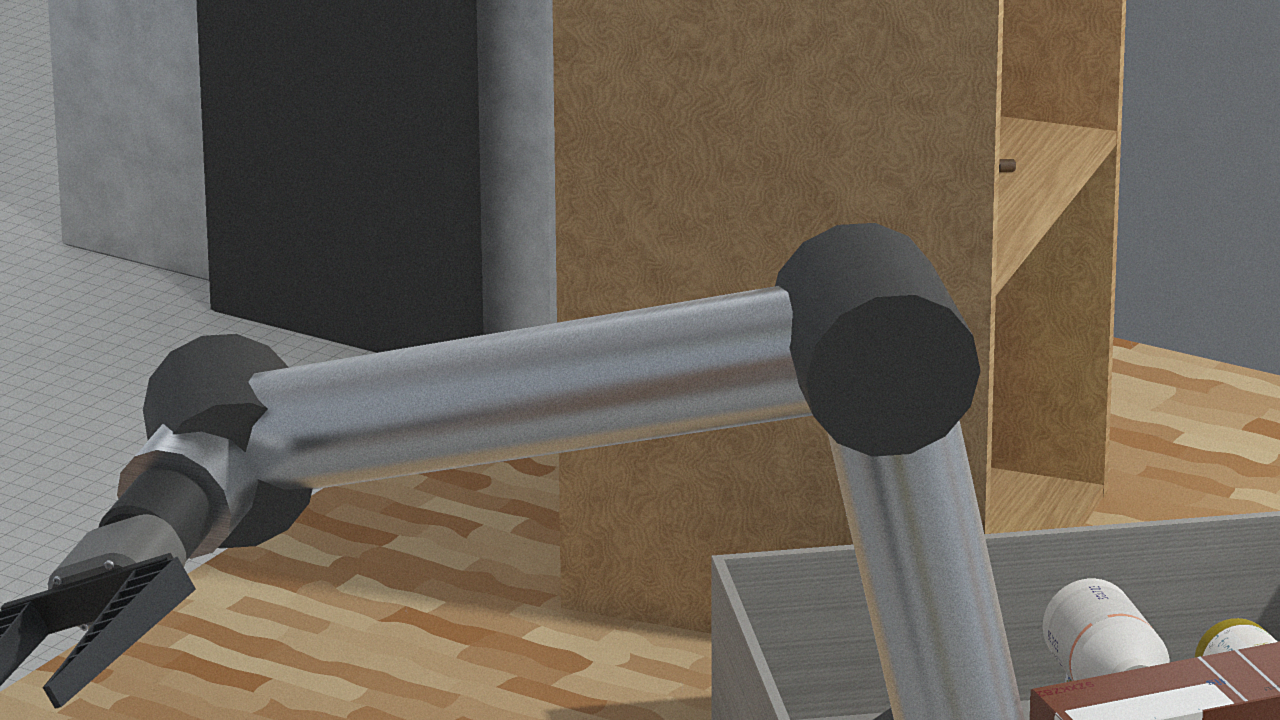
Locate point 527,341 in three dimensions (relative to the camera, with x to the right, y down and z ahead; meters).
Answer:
(-0.057, -0.009, 2.394)

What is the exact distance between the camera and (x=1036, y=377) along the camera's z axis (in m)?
3.257

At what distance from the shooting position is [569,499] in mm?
3088

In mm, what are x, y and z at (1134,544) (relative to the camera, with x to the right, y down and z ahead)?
(312, 116, 2961)

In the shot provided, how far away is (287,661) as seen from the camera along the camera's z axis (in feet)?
10.022

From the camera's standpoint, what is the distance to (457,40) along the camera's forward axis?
5.560m

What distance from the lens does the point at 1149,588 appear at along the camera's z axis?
117.15 inches

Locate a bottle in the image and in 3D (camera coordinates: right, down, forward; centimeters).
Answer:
(1099, 631), at (27.4, 16.2, 279.7)

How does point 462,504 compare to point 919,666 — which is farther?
point 462,504

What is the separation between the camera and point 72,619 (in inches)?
94.67

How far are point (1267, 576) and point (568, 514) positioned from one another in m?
0.460

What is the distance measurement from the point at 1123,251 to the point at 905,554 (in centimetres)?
274.0

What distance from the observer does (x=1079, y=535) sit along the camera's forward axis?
9.685 feet

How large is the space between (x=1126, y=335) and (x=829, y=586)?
216.7 cm

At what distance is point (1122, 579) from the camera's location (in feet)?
9.743

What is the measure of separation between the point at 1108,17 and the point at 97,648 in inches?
42.18

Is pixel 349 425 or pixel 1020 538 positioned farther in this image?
pixel 1020 538

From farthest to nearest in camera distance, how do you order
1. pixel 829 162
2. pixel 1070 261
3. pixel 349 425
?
1. pixel 1070 261
2. pixel 829 162
3. pixel 349 425
